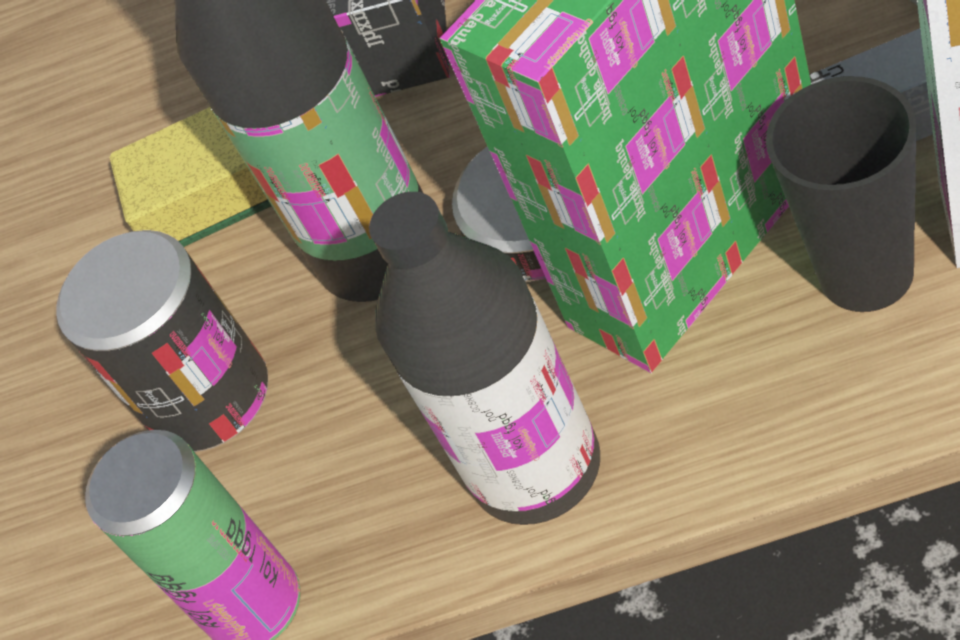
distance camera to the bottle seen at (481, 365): 28.1 in.
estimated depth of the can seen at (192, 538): 29.2 in.
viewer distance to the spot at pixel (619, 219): 30.2 in.
